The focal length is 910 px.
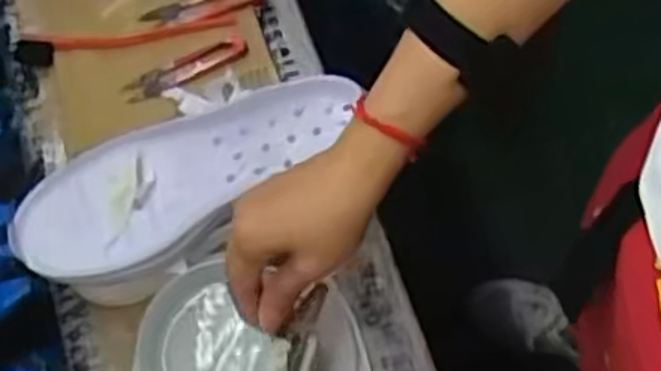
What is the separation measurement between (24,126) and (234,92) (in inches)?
6.57

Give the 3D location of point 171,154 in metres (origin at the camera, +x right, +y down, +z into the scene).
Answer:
(-0.110, -0.022, 0.632)

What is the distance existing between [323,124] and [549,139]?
0.769m

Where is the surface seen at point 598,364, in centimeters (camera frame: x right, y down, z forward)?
(19.6, 13.1, 66.9)

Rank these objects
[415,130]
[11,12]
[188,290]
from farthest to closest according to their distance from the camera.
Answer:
[11,12]
[188,290]
[415,130]

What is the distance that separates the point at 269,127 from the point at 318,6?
502 millimetres

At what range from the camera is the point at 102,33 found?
722mm

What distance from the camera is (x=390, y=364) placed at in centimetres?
62.8

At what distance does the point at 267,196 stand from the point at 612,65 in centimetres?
90.4

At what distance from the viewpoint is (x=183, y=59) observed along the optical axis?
0.700 m

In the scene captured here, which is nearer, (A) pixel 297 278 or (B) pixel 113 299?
(A) pixel 297 278

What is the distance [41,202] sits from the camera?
0.607m

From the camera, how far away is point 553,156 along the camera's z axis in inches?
52.89

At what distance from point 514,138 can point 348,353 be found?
76.1cm

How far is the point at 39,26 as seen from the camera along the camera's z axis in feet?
2.376

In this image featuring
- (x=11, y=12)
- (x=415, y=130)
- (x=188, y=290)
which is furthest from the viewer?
(x=11, y=12)

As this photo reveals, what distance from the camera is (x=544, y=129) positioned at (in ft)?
4.332

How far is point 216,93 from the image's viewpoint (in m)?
0.693

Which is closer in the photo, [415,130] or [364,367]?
[415,130]

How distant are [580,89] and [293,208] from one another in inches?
35.10

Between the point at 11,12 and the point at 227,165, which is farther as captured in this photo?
the point at 11,12

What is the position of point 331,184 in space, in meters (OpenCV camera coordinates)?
(0.001, -0.001, 0.501)

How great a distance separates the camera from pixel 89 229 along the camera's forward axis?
608mm
